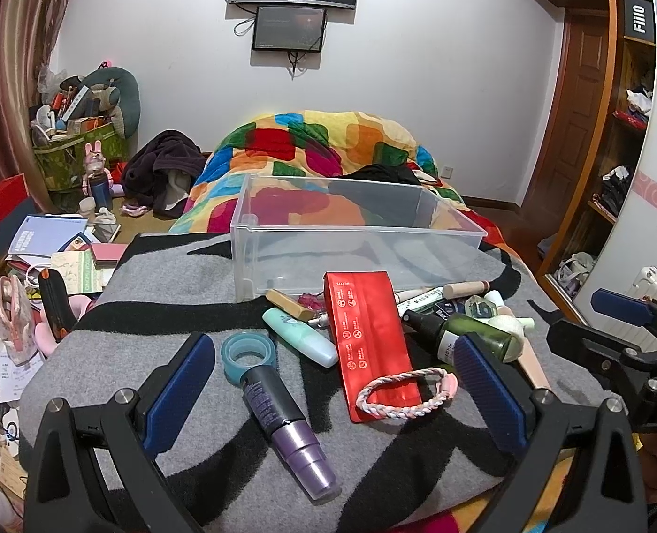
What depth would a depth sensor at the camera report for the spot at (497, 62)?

1.42 metres

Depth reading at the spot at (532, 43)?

1.28 metres

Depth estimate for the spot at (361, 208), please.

0.40 metres

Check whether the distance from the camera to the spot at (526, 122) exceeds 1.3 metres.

Yes

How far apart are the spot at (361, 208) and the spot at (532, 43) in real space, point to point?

2.40 metres

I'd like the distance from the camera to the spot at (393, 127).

0.97 metres

